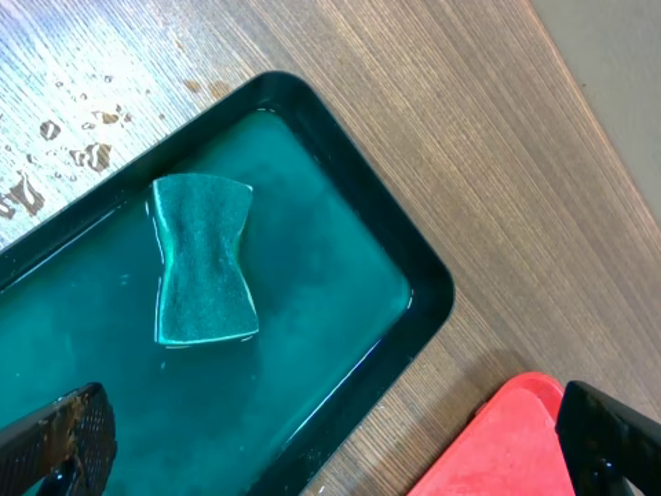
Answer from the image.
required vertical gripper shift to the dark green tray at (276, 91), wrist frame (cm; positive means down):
-4
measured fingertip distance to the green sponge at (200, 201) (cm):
17
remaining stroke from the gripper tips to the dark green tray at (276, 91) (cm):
22
